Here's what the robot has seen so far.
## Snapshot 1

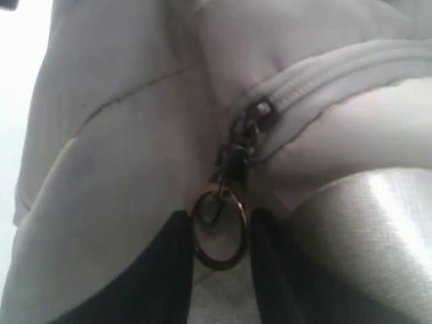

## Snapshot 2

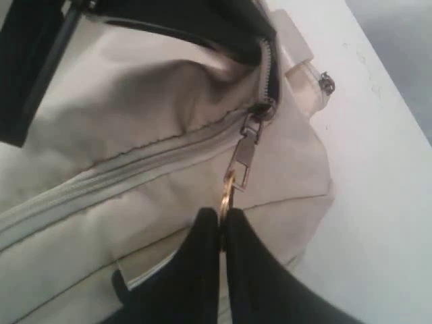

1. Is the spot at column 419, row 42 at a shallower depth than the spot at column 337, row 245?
No.
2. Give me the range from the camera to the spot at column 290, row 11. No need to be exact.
43 cm.
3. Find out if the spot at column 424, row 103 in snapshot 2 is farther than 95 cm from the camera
No.
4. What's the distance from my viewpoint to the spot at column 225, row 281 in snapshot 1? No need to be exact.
12 cm.
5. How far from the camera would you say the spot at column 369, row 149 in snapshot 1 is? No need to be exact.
9 cm.
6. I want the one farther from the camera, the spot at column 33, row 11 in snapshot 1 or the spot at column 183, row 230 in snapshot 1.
The spot at column 33, row 11 in snapshot 1.
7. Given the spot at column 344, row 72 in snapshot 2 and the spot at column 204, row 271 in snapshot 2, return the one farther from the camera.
The spot at column 344, row 72 in snapshot 2.
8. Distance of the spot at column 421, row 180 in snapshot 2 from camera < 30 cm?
No.
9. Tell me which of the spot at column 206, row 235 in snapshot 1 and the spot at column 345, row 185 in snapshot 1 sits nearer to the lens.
The spot at column 345, row 185 in snapshot 1.
